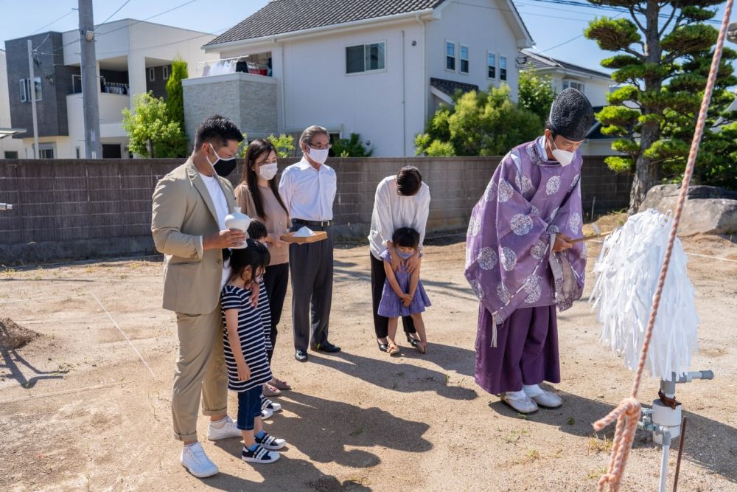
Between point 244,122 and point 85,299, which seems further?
point 244,122

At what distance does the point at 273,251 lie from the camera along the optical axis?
14.9ft

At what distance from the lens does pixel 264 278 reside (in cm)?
453

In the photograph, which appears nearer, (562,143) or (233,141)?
(233,141)

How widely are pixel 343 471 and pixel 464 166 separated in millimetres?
10861

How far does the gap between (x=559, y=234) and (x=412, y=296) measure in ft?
5.28

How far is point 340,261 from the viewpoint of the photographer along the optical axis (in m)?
10.3

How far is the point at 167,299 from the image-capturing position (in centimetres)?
321

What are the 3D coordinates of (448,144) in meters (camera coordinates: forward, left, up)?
(16.61, -2.11, 2.69)

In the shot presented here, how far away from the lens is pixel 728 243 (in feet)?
33.8

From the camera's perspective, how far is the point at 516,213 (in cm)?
405

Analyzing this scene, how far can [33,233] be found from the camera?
9.78 m

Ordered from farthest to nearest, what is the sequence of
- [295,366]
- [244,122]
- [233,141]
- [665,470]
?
[244,122]
[295,366]
[233,141]
[665,470]

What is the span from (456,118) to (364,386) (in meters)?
12.9

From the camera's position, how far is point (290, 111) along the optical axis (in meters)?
20.8

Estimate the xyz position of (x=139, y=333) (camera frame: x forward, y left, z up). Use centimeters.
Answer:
(600, 218, -84)

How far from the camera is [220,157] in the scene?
11.0 feet

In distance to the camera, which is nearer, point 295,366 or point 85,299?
point 295,366

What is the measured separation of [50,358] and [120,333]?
84cm

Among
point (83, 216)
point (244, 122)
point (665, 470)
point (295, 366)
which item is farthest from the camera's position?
point (244, 122)

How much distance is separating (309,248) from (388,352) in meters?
1.16

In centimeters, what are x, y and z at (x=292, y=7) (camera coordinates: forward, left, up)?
(2261, 274, 858)

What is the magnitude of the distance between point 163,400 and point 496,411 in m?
2.29
